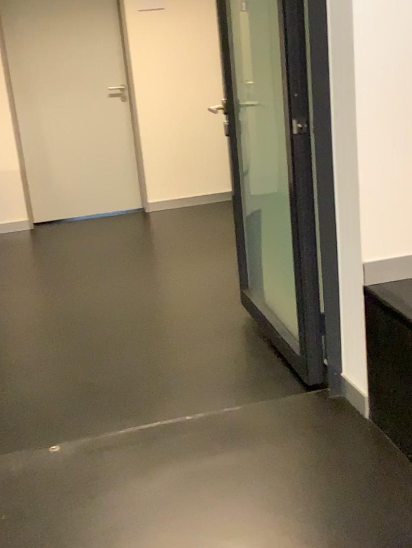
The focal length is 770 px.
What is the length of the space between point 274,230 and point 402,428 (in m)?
1.23

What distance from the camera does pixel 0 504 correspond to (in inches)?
95.5

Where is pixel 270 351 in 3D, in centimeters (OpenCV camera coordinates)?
(28, 34, 340)

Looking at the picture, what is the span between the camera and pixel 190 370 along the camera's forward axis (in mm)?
3304

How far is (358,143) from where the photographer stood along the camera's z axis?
2415mm

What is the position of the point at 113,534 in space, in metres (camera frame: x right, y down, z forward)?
(-0.26, 0.73, 2.24)

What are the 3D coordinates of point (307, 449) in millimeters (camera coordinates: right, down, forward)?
(330, 572, 2560)

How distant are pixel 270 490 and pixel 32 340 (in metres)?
1.81

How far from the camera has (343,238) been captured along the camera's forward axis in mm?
2618

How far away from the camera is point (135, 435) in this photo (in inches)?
109

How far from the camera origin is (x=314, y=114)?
261cm

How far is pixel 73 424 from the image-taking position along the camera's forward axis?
2.91 metres

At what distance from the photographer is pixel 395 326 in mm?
2389

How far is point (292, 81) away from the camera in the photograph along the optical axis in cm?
267
